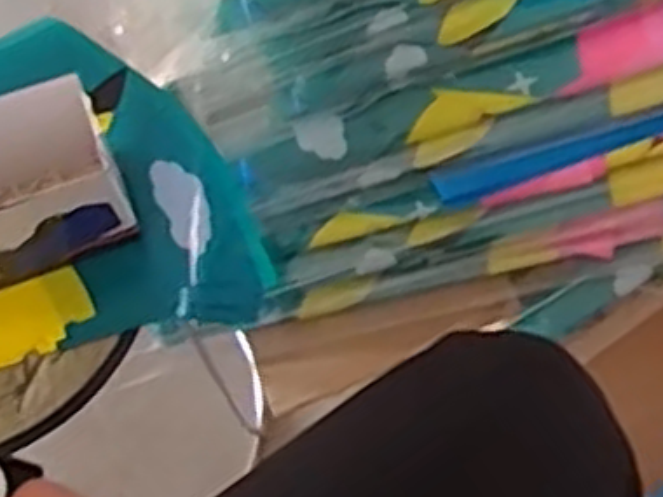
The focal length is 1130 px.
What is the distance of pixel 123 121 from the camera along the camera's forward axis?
2.722ft

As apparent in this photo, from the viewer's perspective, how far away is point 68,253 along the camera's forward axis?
761 mm

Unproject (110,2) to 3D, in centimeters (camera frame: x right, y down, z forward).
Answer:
(-19.0, -21.2, 96.6)

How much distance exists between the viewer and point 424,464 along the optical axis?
641 millimetres

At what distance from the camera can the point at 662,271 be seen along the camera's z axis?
90.7cm

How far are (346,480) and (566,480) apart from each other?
123 mm

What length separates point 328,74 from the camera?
0.91 m

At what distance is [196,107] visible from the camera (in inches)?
36.83

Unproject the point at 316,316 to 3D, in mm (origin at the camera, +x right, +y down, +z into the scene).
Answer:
(-12, 56, 937)

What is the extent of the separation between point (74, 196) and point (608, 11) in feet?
1.49

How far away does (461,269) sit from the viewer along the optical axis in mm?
919

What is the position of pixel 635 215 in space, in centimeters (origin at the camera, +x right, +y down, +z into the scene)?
(24.2, -2.6, 89.8)

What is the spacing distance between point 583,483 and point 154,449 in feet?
2.05

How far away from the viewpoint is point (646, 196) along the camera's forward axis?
2.935 ft

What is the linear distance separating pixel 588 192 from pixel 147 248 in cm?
35.2

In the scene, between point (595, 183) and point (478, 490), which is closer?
point (478, 490)

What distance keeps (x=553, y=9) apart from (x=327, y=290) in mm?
291

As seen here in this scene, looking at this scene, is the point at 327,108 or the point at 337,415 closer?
the point at 337,415

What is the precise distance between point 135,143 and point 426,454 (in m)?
0.34

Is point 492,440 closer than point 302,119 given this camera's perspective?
Yes

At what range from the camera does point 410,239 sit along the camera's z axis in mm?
912
